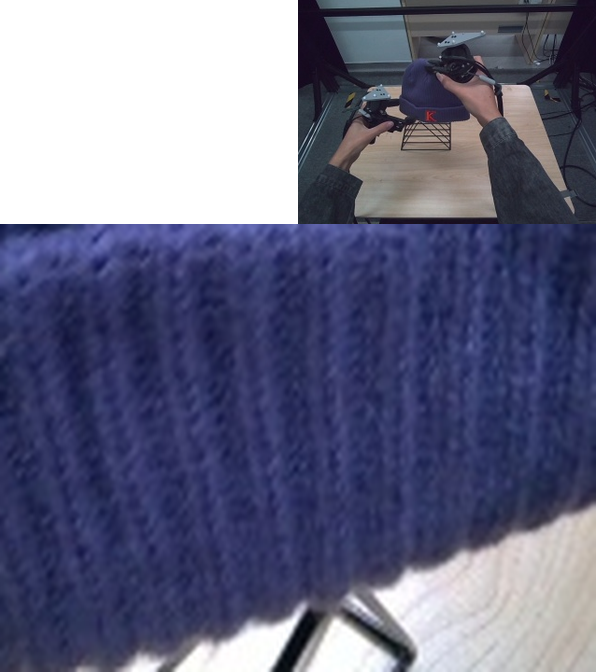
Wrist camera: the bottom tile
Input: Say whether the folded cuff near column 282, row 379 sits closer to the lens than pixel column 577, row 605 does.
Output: yes
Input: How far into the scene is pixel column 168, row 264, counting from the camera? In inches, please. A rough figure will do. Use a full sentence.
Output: The depth of pixel column 168, row 264 is 4 in.
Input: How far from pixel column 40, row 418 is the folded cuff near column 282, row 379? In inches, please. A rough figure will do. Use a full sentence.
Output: A string stretched from the folded cuff near column 282, row 379 to pixel column 40, row 418 would measure 1 in.
